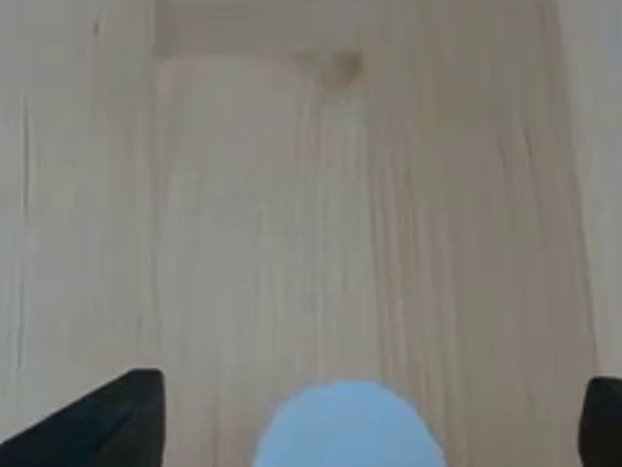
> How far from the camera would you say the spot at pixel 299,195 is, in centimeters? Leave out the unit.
18.6
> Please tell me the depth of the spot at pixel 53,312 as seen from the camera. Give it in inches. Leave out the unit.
7.0
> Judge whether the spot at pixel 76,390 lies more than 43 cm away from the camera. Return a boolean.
False
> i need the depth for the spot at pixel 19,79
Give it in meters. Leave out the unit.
0.192
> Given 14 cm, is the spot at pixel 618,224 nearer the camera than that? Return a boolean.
False
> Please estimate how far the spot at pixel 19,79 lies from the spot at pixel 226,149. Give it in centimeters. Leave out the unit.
5.0
